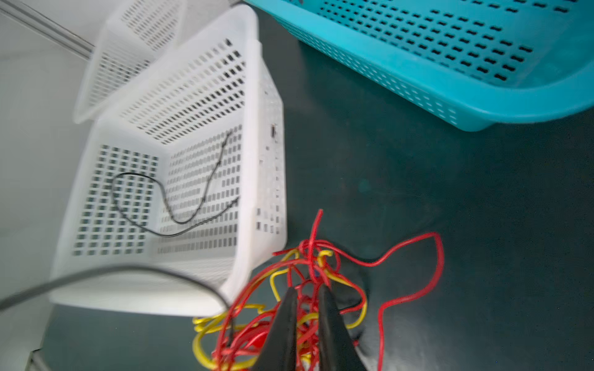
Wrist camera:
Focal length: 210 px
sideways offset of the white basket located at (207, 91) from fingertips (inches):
6 left
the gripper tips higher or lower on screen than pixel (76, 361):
higher
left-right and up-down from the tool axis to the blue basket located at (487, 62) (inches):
7 right; 4 up
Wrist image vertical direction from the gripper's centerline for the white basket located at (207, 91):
up
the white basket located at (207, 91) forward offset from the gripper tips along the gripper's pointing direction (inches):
10
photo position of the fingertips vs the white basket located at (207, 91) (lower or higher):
lower
